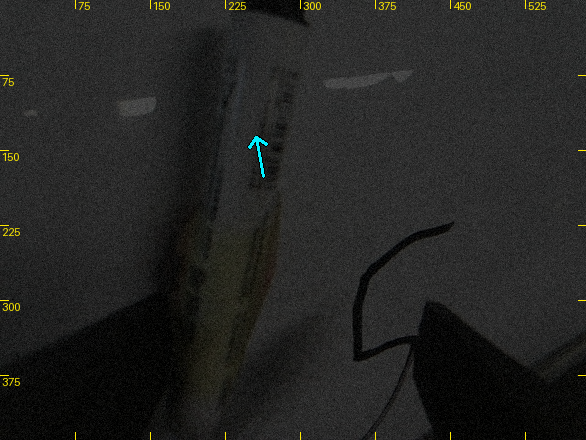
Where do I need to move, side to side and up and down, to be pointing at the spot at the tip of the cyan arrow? 0.3 inches left; 2.1 inches up
